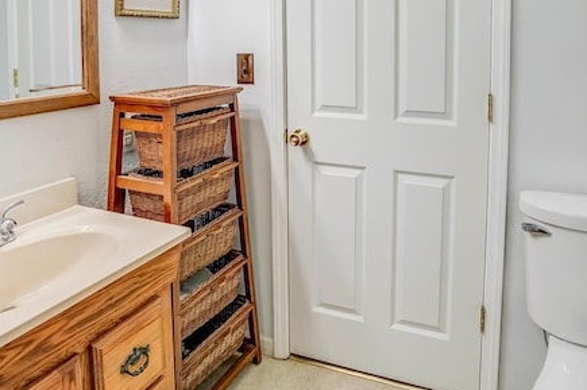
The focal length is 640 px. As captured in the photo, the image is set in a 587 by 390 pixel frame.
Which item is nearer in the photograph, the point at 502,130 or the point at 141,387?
the point at 141,387

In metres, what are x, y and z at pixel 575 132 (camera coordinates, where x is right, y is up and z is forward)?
(0.85, 0.19, 1.95)

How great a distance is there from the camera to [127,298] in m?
1.59

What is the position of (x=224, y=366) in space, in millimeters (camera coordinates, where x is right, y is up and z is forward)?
(-269, -669, 2472)

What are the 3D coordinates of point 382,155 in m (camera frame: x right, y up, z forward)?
(0.32, 0.14, 2.26)

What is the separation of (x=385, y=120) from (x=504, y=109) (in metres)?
0.40

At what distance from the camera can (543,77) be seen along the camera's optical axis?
197cm

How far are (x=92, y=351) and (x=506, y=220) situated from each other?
1.35 meters

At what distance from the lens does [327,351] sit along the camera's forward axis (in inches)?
100

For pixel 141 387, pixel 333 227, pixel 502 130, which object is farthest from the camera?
pixel 333 227

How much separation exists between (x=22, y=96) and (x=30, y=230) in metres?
0.38

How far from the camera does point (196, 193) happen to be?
2.07 meters

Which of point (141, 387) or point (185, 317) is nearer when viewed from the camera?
point (141, 387)

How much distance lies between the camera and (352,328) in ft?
8.09

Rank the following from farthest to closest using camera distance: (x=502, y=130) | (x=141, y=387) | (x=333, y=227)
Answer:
1. (x=333, y=227)
2. (x=502, y=130)
3. (x=141, y=387)

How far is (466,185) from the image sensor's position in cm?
215

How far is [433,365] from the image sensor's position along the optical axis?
2.35 metres

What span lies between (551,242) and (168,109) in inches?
46.7

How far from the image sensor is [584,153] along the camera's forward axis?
1948mm

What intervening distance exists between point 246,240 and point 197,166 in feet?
1.35

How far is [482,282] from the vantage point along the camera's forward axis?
2.19 metres

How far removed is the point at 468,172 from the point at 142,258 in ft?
3.69

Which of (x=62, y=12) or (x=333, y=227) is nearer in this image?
(x=62, y=12)
